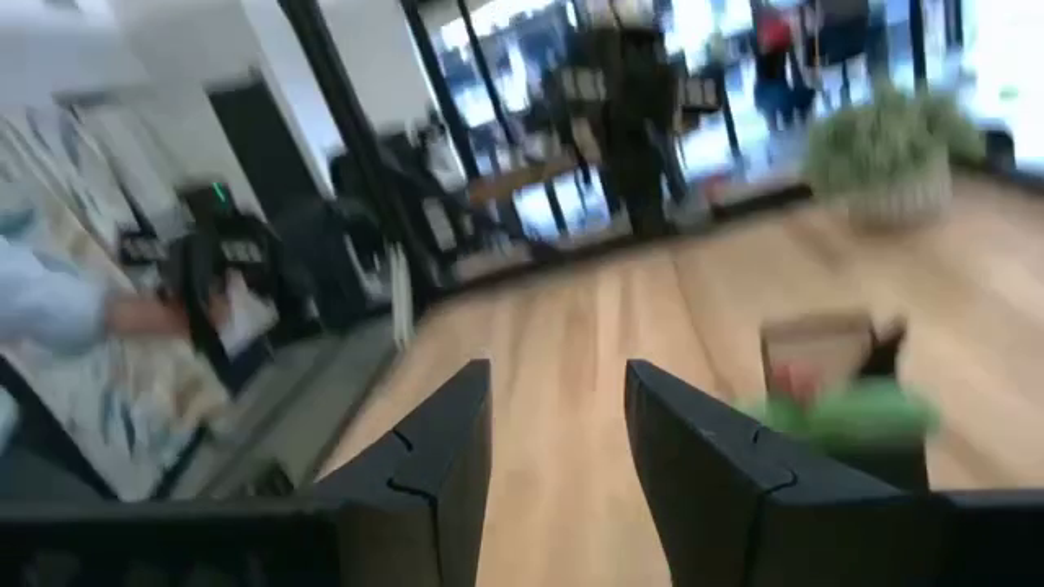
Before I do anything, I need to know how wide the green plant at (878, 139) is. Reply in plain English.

Roughly 91 mm.

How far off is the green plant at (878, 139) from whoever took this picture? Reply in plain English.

524 mm, roughly.

